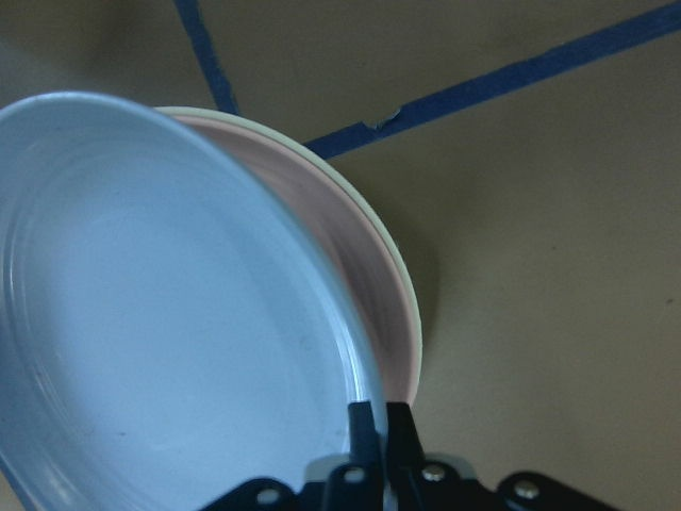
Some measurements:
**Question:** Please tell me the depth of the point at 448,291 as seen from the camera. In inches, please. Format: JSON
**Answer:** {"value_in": 8.8}

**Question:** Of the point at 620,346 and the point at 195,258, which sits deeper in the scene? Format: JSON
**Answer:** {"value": "point at 620,346"}

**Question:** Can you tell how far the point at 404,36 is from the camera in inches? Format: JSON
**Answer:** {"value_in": 7.7}

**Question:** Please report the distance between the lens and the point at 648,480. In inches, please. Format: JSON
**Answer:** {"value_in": 9.1}

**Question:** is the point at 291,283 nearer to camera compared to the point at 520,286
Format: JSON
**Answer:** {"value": true}

